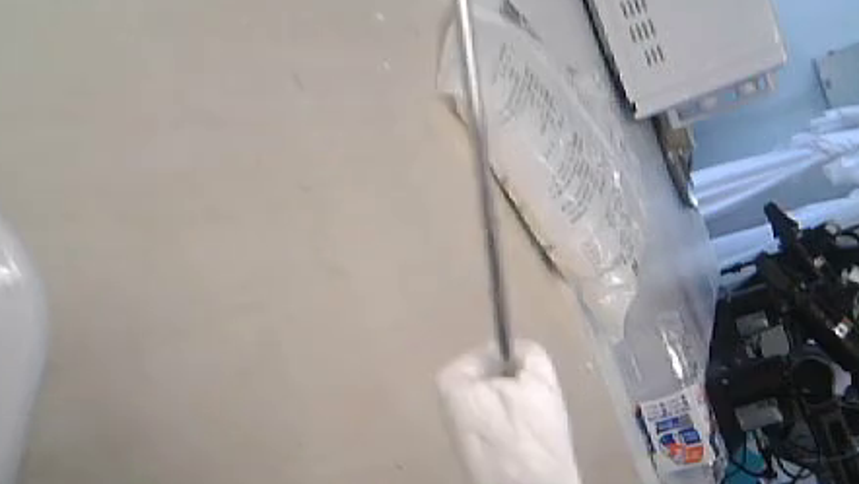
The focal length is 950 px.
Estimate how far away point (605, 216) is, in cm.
75.7
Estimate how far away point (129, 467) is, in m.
0.275
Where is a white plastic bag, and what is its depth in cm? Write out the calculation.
Location: (562, 164)
Edges: (474, 24), (637, 268)
Apparent size = √((637 − 474)² + (268 − 24)²) = 293 px
True size ≈ 23.4 cm
Distance from the camera = focal length × true size / apparent size = 950 × 23.4 / 293 = 75.9 cm
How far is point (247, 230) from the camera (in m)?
0.378
